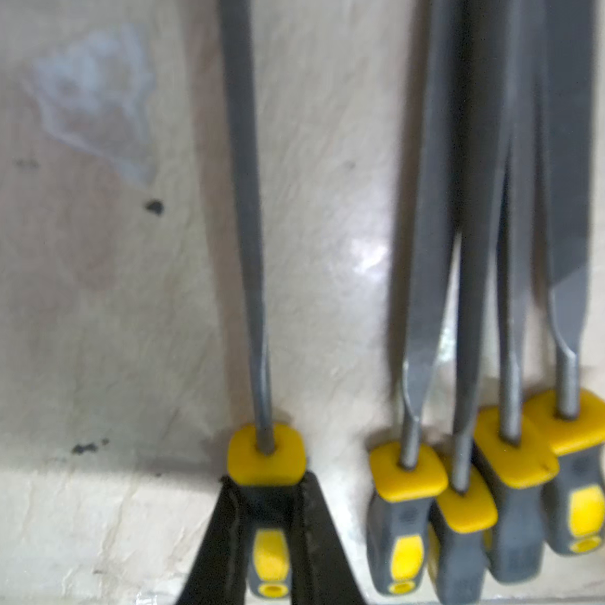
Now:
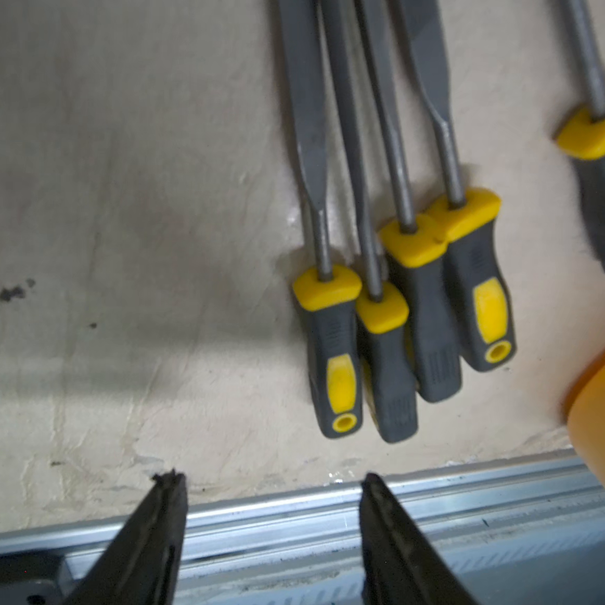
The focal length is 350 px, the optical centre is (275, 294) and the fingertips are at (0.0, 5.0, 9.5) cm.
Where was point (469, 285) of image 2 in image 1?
[566, 488]
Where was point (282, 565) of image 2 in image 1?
out of view
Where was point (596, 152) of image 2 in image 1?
out of view
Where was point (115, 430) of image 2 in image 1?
[161, 551]
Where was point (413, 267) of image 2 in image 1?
[512, 487]
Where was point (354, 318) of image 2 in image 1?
[432, 504]
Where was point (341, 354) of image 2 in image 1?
[412, 534]
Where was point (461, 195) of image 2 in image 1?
[574, 409]
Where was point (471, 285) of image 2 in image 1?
[568, 488]
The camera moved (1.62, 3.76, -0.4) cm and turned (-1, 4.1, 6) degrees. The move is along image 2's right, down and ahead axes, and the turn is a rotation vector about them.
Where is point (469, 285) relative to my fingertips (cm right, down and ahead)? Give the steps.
Same point in image 1: (566, 488)
Lens distortion: small
With the camera's turn undone = (566, 488) rotated by (1, -4.1, -6) degrees = (541, 442)
Parallax in y = 442 - 285 = 157 px
Pixels from centre = 442 - 294 = 148 px
Depth = (focal length · move down - pixels from centre · move ahead) / parallax = (350 · 3.76 - 148 · (-0.4)) / 157 = (1316 - (-59.2)) / 157 = 1375.2 / 157 = 8.8 cm
Right of the camera = (x - centre x) · depth / focal length = (469 - 275) · 8.8 / 350 = 4.9 cm
Down from the camera = (y - centre y) · depth / focal length = (285 - 294) · 8.8 / 350 = -0.2 cm
From the fingertips = (right, down, depth) - fingertips = (4.9, -0.2, 8.8) - (0.0, 5.0, 9.5) = (4.9, -5.2, -0.7) cm
Is that point where the fingertips would close? no
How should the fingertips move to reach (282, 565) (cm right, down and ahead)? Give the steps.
Same point in image 1: out of view, so can't triangulate
Depth ≈ 19.0 cm
Right of the camera ≈ 0.4 cm
Down from the camera ≈ 13.8 cm
From the fingertips = (right, down, depth) - fingertips = (0.4, 13.8, 19.0) - (0.0, 5.0, 9.5) = (0.4, 8.8, 9.5) cm
Is that point where the fingertips would close? no
